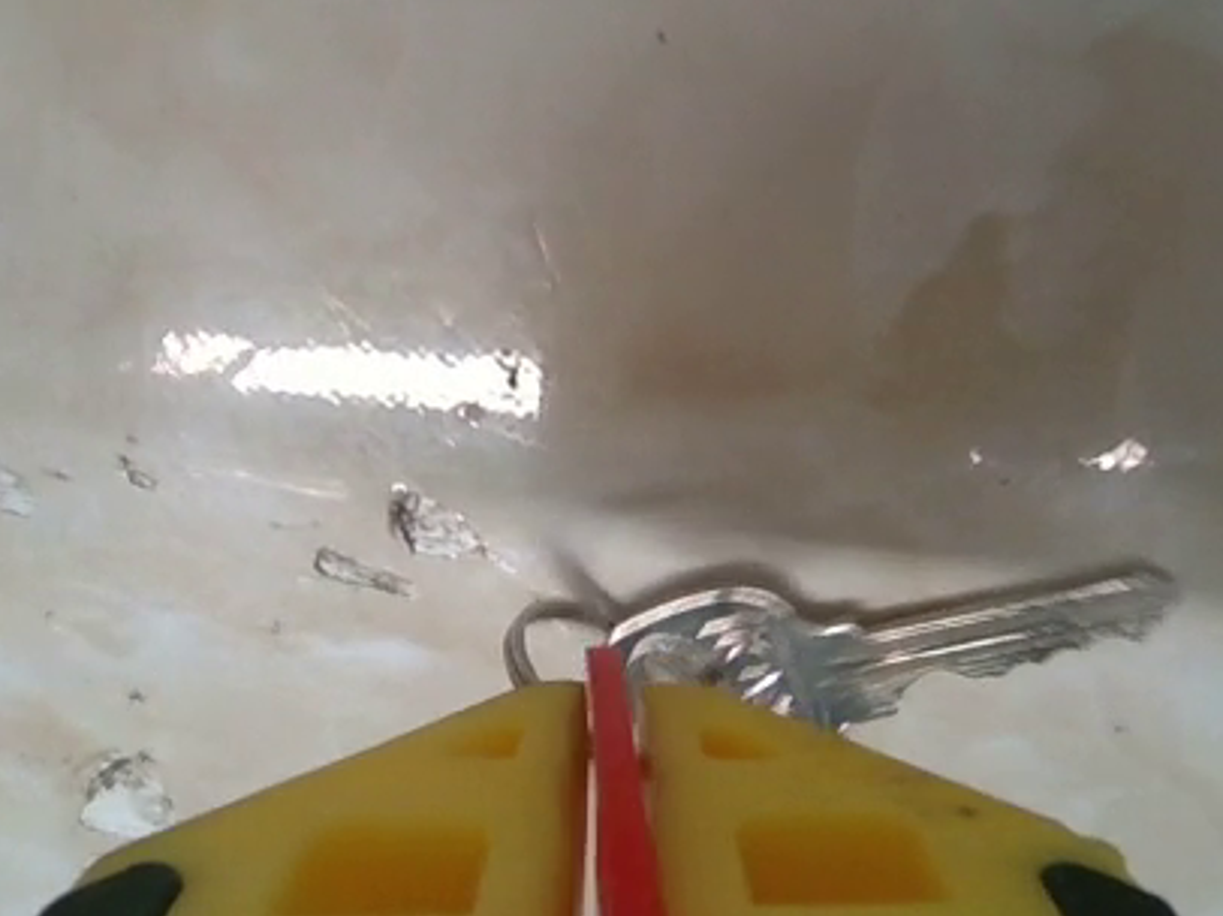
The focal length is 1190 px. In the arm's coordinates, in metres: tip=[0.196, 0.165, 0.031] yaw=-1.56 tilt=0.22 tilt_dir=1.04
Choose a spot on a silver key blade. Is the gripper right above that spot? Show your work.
Silver key blade: pixel (986, 622)
Spot straight below the gripper: (660, 575)
Gap right in the picture ≈ 0.031 m
Gap up in the picture ≈ -0.002 m
Picture right, in the arm's axes = (cos(yaw), sin(yaw)) = (cos(-1.56), sin(-1.56)) = (0.011, -1.000)
Picture up, in the arm's axes = (-sin(yaw), cos(yaw)) = (1.000, 0.011)
Move = gap right × picture right + gap up × picture up = 0.031 × (0.011, -1.000) + (-0.002) × (1.000, 0.011) = (-0.002, -0.031) m
Goal = tip + move = (0.196, 0.165) + (-0.002, -0.031) = (0.194, 0.134) m
Length of the move = √((-0.002)² + (-0.031)²) = 0.031 m
Lined up (within 0.02 m)? 0.031 ≥ 0.02, so no
